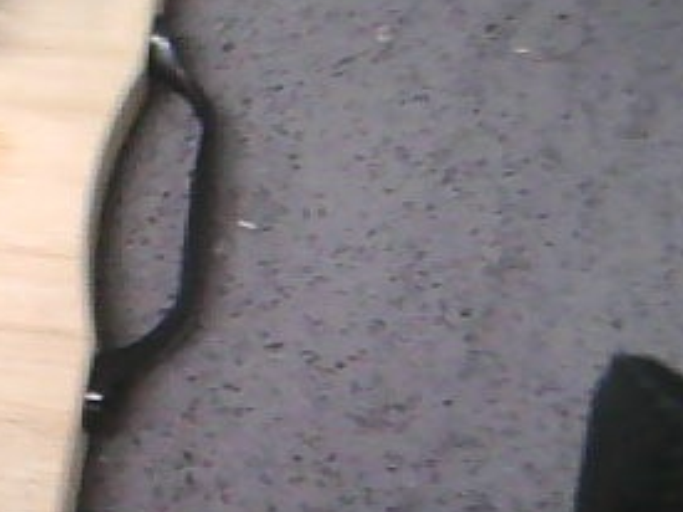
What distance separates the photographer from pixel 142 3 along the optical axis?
0.319 metres

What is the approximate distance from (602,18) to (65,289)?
16.9 centimetres

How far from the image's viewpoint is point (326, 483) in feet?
0.934

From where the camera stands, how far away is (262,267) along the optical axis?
0.307 m

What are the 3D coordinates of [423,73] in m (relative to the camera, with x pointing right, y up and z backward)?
(0.023, 0.050, -0.335)

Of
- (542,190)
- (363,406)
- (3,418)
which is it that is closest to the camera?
(3,418)

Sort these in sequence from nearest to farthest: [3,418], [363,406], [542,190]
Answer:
[3,418]
[363,406]
[542,190]

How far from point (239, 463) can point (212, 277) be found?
47 mm

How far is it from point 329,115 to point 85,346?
3.76 inches

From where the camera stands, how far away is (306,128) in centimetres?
32.6

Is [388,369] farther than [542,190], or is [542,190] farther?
[542,190]

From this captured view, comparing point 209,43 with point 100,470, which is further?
point 209,43

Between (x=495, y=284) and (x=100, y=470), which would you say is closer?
(x=100, y=470)

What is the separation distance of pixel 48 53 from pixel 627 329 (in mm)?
160

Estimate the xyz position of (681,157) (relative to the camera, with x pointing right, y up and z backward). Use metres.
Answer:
(0.087, 0.026, -0.328)

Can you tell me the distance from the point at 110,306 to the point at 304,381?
51 mm

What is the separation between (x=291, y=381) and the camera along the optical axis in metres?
0.295

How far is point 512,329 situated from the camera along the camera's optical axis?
0.304 meters

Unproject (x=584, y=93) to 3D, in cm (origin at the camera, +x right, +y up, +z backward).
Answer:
(6.5, 4.4, -33.5)

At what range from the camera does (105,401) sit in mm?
276

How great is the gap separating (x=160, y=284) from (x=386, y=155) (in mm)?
69

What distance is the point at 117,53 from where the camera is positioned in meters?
0.311

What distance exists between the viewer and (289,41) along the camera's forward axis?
338 mm
